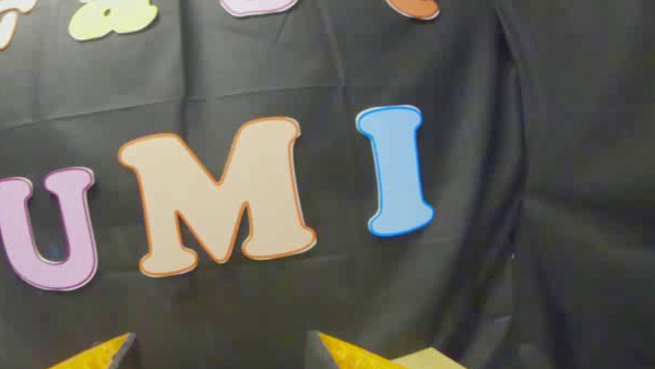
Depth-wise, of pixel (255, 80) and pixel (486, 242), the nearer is pixel (255, 80).
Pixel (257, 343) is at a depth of 27.8 inches.
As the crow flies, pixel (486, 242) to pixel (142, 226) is 33.4 inches.
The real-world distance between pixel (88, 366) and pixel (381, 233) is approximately 28.9 inches.
